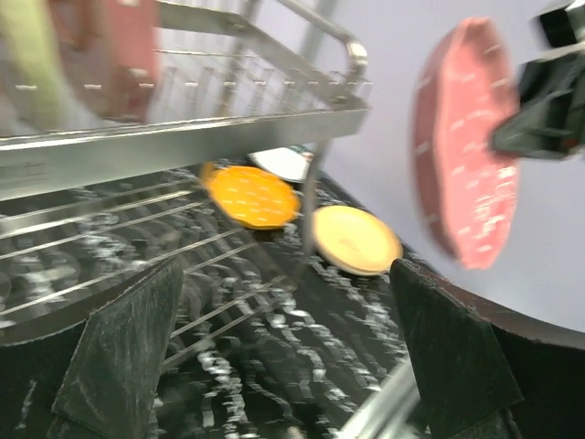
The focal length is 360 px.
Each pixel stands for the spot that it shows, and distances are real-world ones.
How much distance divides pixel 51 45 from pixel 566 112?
418 millimetres

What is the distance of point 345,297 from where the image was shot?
2.235 feet

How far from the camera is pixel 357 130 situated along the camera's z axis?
382mm

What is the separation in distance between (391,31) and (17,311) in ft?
2.852

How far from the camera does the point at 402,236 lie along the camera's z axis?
3.016 ft

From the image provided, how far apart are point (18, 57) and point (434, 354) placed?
0.210m

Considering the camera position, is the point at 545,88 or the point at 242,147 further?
the point at 545,88

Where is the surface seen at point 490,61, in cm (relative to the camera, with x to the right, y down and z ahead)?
(16.8, -13.8, 30.2)

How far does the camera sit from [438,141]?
21.8cm

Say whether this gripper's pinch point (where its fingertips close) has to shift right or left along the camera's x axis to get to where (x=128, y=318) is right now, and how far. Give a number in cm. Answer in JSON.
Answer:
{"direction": "left", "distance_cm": 4.3}

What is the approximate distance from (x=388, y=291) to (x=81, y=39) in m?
0.659

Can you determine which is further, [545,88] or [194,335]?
[194,335]

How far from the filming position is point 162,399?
44.5 centimetres

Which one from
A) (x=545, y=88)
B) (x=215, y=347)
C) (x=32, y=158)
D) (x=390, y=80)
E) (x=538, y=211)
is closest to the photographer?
(x=32, y=158)

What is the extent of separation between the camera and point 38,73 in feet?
0.561

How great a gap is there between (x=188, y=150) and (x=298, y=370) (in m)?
0.416

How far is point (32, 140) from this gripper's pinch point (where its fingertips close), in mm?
138

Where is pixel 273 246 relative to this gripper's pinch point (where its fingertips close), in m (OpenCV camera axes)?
(-0.038, 0.028, 0.562)

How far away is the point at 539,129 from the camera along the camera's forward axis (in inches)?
13.35

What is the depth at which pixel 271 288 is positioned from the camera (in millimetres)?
633

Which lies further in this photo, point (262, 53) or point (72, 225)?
point (72, 225)

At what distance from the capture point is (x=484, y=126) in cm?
32.5

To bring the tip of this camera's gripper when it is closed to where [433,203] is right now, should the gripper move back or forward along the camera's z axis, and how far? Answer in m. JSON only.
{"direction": "forward", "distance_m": 0.085}

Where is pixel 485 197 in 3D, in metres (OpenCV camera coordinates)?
(0.178, -0.024, 0.328)

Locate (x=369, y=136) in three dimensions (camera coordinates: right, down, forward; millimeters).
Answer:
(194, -220, 910)

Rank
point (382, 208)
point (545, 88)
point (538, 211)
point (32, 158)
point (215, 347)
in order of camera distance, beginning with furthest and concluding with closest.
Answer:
point (382, 208), point (538, 211), point (215, 347), point (545, 88), point (32, 158)

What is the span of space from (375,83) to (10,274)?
809 millimetres
